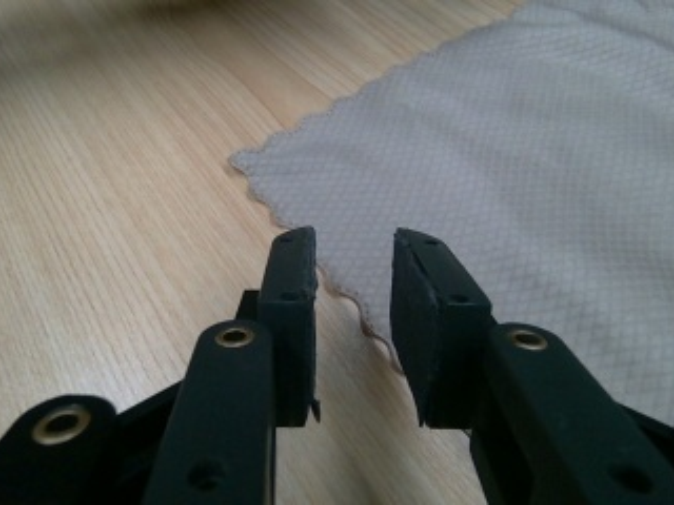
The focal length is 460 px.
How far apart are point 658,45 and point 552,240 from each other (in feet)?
0.374

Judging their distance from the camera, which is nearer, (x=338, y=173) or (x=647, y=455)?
(x=647, y=455)

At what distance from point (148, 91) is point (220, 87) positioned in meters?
0.028

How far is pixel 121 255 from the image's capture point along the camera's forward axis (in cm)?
13.5

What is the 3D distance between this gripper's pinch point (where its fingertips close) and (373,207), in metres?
0.039

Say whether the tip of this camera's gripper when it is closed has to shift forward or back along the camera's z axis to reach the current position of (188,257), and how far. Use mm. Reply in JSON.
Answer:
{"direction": "forward", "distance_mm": 22}

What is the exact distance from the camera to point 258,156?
0.156 metres

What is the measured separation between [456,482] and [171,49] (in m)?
0.189

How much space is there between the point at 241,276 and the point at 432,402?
2.84 inches

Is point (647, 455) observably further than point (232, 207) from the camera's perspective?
No

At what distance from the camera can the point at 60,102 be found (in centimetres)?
17.3

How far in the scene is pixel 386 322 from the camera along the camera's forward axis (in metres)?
0.124

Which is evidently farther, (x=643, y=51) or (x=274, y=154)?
(x=643, y=51)

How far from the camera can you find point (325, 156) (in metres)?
0.156

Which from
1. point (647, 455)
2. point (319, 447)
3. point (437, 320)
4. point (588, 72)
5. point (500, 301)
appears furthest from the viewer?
point (588, 72)

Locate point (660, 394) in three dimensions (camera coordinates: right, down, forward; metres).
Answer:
(0.078, 0.034, 0.114)

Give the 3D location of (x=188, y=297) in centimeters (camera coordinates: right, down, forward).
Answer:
(-4.2, 1.3, 12.8)

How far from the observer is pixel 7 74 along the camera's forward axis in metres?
0.182

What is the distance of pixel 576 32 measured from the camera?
193mm

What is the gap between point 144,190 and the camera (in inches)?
5.86

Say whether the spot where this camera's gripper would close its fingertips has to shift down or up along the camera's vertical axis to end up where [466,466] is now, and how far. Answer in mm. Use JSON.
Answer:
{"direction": "down", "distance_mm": 42}

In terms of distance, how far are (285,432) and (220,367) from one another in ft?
0.177

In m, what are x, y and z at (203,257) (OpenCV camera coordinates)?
(-0.040, 0.002, 0.135)

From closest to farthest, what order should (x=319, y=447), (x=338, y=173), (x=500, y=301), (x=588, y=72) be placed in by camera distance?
(x=319, y=447) < (x=500, y=301) < (x=338, y=173) < (x=588, y=72)

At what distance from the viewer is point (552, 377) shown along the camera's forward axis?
62 millimetres

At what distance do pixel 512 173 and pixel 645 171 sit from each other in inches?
1.67

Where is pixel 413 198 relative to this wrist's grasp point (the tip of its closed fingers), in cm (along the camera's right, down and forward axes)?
(2.0, -2.3, 3.4)
